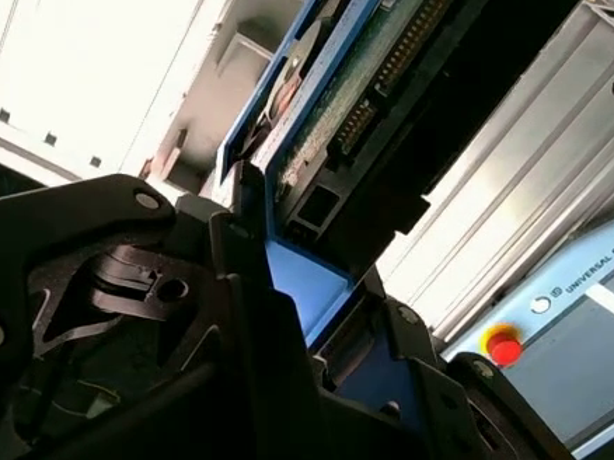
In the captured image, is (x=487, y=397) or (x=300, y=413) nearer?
(x=300, y=413)

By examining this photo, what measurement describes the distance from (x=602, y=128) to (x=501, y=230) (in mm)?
114

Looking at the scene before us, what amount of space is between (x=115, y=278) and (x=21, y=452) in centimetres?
4.3

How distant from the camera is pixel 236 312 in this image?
0.09 meters

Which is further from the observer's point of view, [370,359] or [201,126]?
[201,126]

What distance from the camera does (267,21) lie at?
41.1 cm

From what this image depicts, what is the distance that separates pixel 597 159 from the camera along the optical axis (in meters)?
0.50

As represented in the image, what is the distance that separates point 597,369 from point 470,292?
5.92 inches

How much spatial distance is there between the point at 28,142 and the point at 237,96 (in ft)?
0.58

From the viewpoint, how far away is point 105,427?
0.07 m

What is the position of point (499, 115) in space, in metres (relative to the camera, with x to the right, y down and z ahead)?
(0.155, -0.092, 0.471)

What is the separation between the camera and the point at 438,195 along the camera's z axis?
49.7cm

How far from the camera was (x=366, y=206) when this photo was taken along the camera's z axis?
134 mm

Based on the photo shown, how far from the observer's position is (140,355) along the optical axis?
1.55 meters

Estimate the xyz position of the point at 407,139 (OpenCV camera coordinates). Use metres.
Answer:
(0.022, -0.020, 0.127)

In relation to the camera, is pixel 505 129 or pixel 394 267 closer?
pixel 505 129

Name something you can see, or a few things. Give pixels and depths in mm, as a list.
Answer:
- disk (398, 59): 124 mm

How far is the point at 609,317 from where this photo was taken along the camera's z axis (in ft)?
1.75
